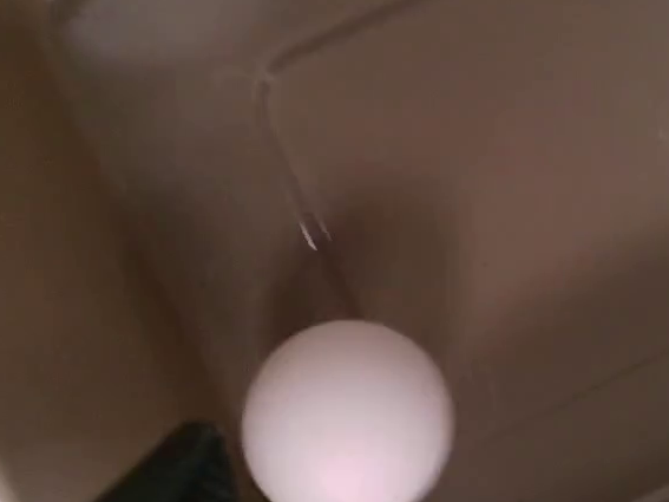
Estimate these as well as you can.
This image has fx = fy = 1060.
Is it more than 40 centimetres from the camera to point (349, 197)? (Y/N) N
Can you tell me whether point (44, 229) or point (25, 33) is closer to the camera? It's point (44, 229).
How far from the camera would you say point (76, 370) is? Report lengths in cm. It's about 17.2 centimetres away.
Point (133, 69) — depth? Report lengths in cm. 22.2 centimetres or so.
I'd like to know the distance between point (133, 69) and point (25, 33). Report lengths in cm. I get 2.1 centimetres.
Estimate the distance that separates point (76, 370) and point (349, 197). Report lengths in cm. Around 7.9 centimetres, point to point.
